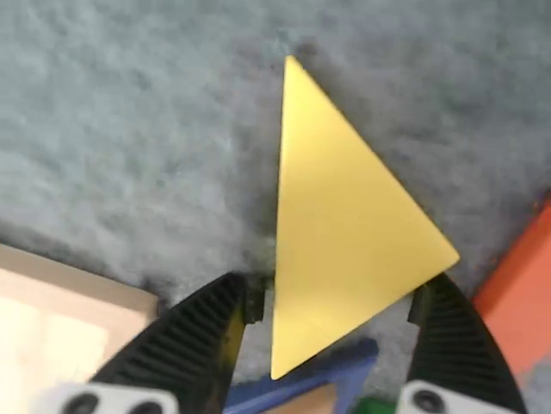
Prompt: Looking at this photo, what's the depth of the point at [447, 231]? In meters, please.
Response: Roughly 0.106 m.

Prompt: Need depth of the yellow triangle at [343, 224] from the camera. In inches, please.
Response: Roughly 3.9 in.

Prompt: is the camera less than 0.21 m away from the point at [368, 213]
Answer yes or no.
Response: Yes.

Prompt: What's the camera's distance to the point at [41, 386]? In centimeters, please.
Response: Roughly 13.5 cm.

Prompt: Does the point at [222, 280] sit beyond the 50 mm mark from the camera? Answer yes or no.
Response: Yes.

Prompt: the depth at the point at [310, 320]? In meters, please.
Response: Roughly 0.114 m.

